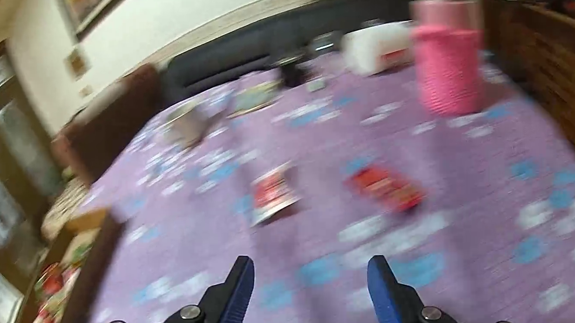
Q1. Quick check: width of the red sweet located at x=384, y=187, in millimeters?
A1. 30

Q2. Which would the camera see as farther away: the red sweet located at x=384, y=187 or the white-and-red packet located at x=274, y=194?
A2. white-and-red packet

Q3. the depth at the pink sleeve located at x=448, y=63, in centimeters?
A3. 23.3

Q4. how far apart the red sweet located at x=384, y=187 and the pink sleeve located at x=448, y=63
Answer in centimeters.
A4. 16.3

